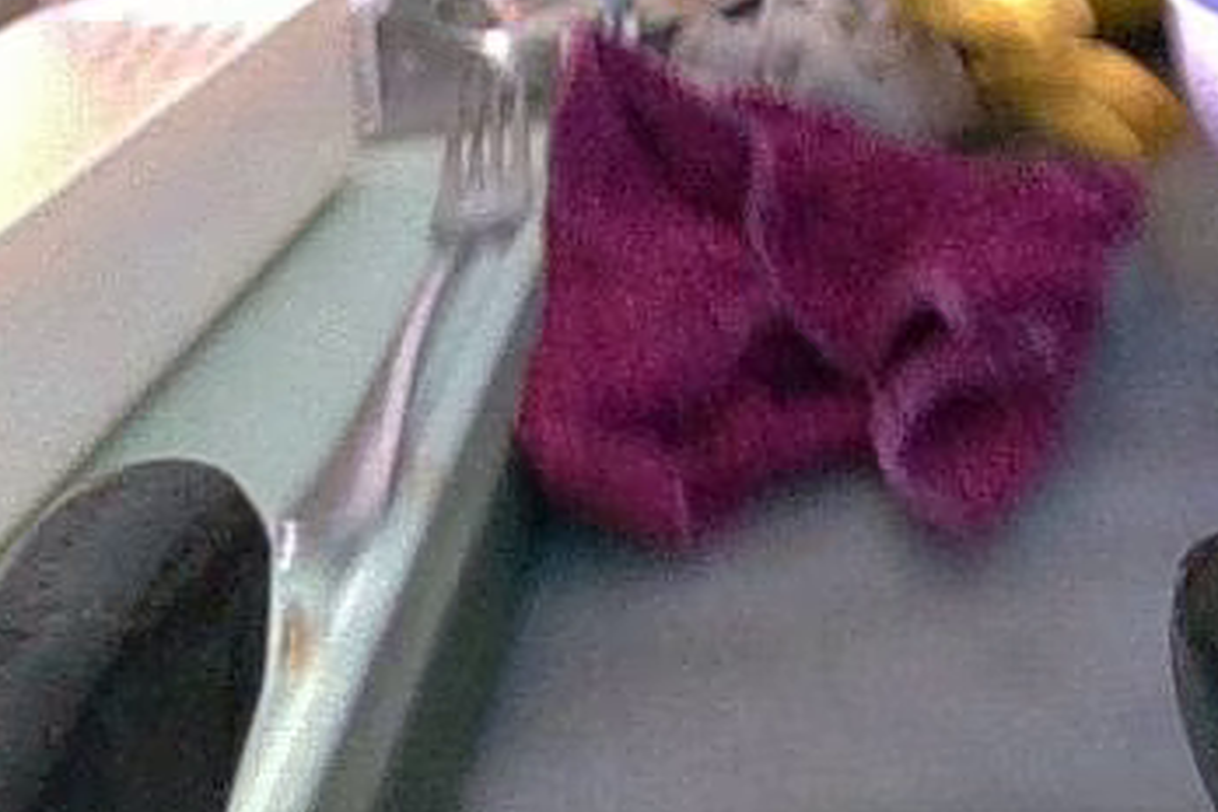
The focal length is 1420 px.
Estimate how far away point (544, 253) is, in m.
0.292
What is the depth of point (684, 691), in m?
0.219
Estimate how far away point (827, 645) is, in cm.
22.1
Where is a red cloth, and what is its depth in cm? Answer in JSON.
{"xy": [806, 295], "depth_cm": 26.5}
